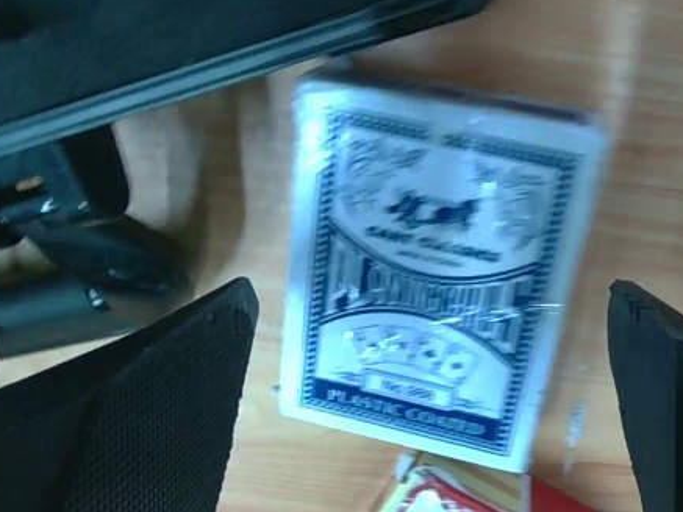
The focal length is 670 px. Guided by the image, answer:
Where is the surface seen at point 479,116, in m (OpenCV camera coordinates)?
(0.029, -0.029, 0.135)

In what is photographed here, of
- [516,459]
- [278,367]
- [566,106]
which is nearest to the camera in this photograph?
[566,106]

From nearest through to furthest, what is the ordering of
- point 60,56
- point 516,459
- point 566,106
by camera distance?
point 60,56, point 566,106, point 516,459

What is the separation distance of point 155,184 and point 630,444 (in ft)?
0.44

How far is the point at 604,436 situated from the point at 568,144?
9.1 cm

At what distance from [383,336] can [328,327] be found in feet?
0.04

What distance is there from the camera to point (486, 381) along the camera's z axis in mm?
161

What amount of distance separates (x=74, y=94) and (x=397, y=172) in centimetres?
6.3

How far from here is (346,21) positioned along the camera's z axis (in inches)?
4.01

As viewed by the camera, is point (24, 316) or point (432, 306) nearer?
point (432, 306)

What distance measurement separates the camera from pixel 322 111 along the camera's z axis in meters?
0.15

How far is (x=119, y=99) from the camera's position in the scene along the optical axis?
11.8 centimetres

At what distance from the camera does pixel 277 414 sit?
0.685ft

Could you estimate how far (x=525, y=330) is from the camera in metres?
0.15

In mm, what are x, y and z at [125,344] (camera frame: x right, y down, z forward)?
(-32, 13, 111)

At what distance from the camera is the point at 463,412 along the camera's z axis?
0.546 ft

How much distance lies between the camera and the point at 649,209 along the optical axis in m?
0.15

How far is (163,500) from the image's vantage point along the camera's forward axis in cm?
11.0

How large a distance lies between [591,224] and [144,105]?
10.2 cm

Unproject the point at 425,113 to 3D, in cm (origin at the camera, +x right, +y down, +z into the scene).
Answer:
(1.8, -3.0, 13.8)

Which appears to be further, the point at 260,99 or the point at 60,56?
the point at 260,99

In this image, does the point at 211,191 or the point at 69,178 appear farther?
the point at 211,191

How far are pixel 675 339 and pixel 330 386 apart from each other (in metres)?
0.10
